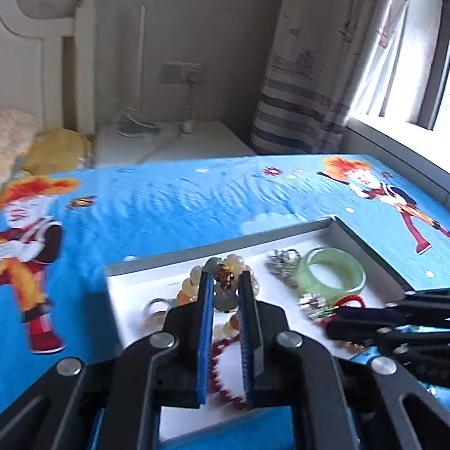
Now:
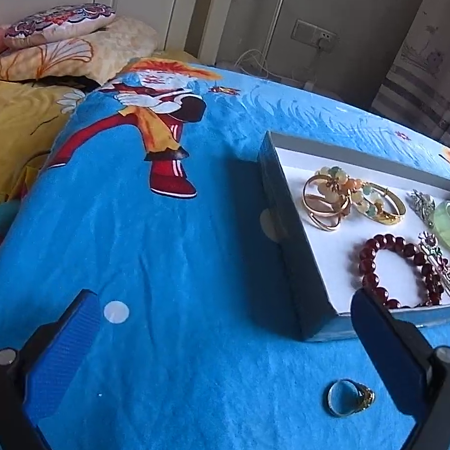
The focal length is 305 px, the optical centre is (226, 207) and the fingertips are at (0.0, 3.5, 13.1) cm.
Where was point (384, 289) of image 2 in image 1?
[226, 390]
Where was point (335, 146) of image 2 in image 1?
[176, 247]
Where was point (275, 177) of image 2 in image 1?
[113, 320]
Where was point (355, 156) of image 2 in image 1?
[197, 251]
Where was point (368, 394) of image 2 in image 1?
out of view
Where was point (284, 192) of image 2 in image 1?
[118, 337]
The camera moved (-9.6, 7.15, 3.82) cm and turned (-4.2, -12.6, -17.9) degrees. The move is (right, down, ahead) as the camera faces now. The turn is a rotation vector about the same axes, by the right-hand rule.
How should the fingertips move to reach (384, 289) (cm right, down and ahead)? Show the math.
Same point in image 1: (226, 390)
Lens distortion: too large to triangulate
Estimated depth ~ 17.0 cm
Right of the camera ~ 10.0 cm
Down from the camera ~ 5.2 cm
Offset = (right, down, depth) - fingertips = (10.0, 5.2, 17.0) - (0.0, 3.5, 13.1) = (10.0, 1.7, 3.9) cm
Is that point where the fingertips would close? no
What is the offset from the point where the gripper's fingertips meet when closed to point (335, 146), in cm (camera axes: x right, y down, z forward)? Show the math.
Same point in image 1: (176, 247)
Lens distortion: too large to triangulate
Estimated depth ~ 26.7 cm
Right of the camera ~ 10.2 cm
Down from the camera ~ -5.7 cm
Offset = (right, down, depth) - fingertips = (10.2, -5.7, 26.7) - (0.0, 3.5, 13.1) = (10.2, -9.2, 13.6) cm
Is that point where the fingertips would close? no
